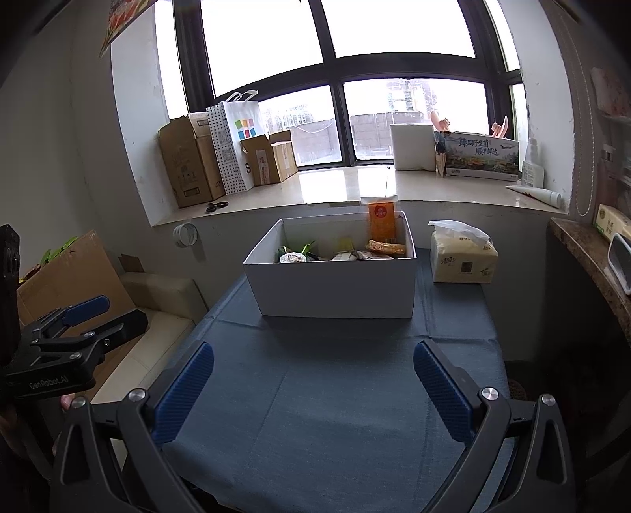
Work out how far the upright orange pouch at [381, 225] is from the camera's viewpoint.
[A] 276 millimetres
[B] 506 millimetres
[B]

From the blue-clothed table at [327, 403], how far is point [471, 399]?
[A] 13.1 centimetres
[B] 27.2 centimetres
[B]

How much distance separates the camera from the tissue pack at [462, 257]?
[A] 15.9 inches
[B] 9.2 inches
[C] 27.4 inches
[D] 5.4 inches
[A]

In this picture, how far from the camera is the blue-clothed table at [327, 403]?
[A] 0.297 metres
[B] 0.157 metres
[A]

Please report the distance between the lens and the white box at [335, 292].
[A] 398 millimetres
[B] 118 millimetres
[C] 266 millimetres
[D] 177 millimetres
[A]

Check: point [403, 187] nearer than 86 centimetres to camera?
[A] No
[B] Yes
[B]

